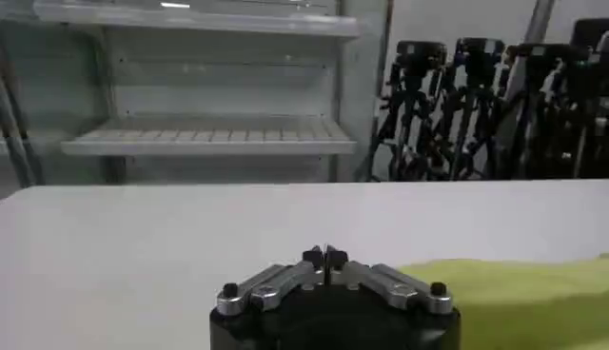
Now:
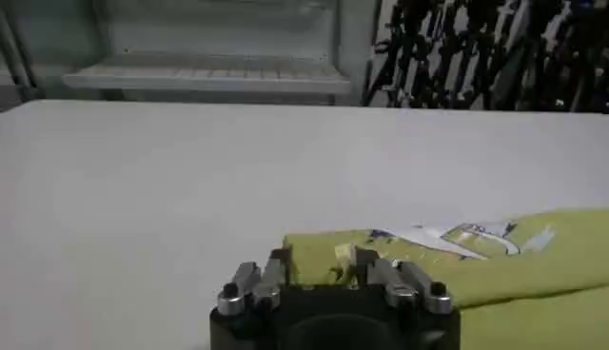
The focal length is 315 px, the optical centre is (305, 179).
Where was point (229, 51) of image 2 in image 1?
[231, 110]
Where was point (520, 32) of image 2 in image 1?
[519, 86]
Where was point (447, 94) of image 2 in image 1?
[451, 146]
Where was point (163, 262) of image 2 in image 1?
out of view
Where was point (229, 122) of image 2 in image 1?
[234, 209]
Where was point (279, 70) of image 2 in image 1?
[281, 130]
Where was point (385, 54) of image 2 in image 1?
[387, 110]
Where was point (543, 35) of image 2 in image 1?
[541, 89]
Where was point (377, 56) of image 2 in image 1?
[380, 111]
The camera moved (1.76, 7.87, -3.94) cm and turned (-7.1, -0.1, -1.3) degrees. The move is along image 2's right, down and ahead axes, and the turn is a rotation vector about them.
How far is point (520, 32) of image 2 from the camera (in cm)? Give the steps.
In image 1: (519, 86)
Lens distortion: small
Corrected for the turn = (519, 86) rotated by (7.1, 0.1, 1.3) degrees = (532, 47)
Shift in y = 47 − 32 = 15 px
Pixels from centre = 47 − 179 = -132 px
Depth = (focal length × move down − pixels from centre × move ahead) / shift = (315 × 7.87 − (-132) × (-3.94)) / 15 = (2479.05 − 520.08) / 15 = 1958.97 / 15 = 130.6 cm
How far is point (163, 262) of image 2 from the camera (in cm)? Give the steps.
In image 1: out of view, so can't triangulate
Depth ≈ 25.1 cm
